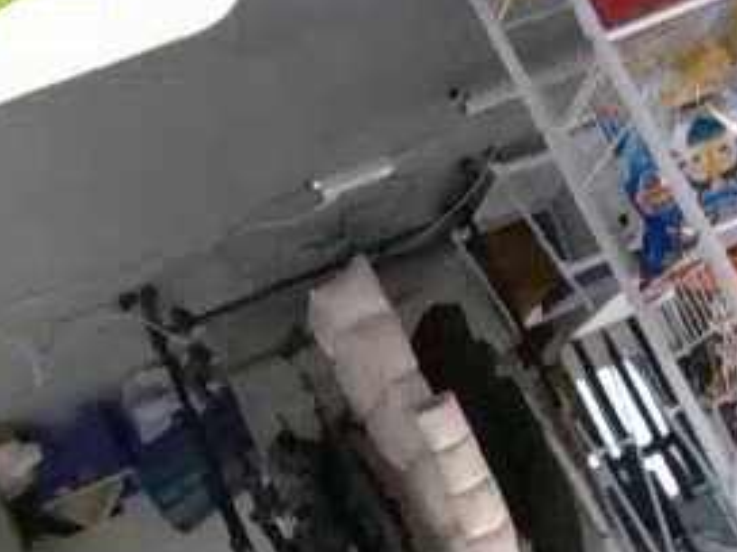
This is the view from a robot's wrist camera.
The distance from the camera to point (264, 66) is 97.4 inches.
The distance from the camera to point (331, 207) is 130.9 inches.
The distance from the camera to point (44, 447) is 155.9 inches.
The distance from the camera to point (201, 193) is 113.0 inches.
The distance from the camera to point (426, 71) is 112.9 inches.
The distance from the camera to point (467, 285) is 159.7 inches.
